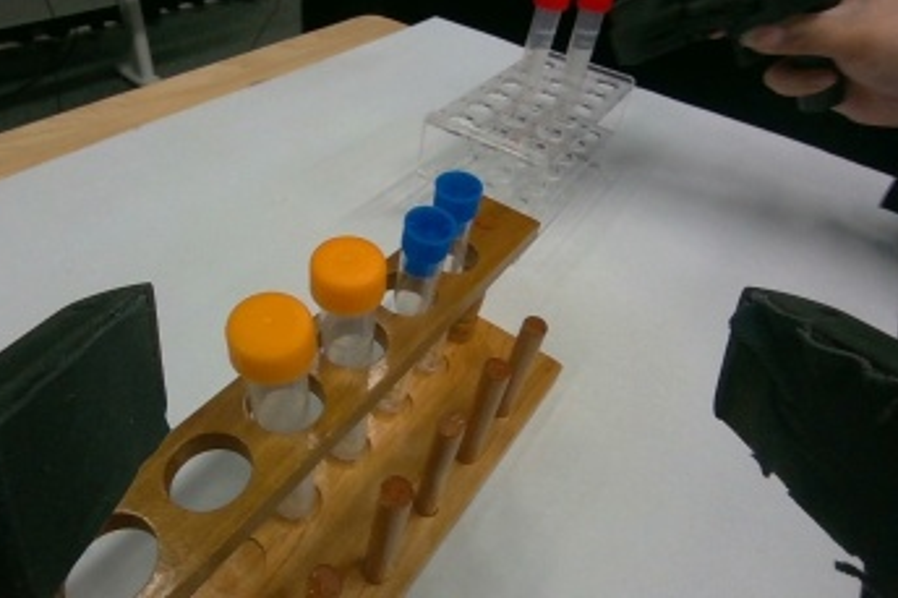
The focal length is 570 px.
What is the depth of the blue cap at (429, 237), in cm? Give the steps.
True span ~ 2.1 cm
Endpoints: (429, 207), (429, 275)
Span in the image = 275 - 207 = 68 px
Distance = focal length * true span / span in the image = 570 * 2.1 / 68 = 17.6 cm
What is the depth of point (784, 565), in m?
0.229
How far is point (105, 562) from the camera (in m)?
0.198
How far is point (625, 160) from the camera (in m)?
0.462
